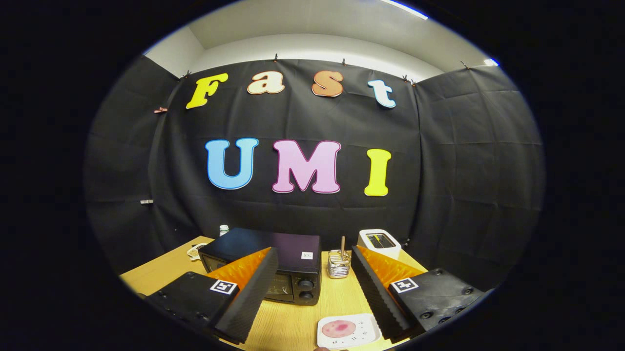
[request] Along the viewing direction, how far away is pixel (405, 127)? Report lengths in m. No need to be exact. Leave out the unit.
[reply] 0.92
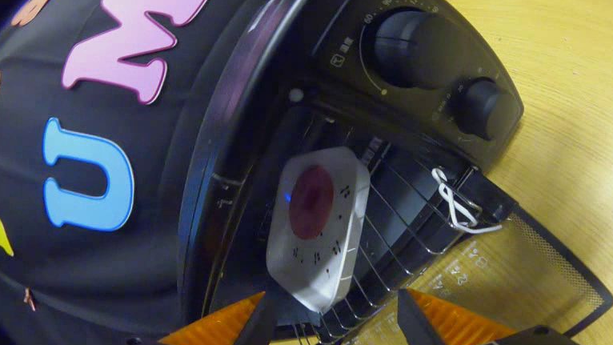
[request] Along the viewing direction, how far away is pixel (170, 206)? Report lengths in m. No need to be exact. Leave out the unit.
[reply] 0.65
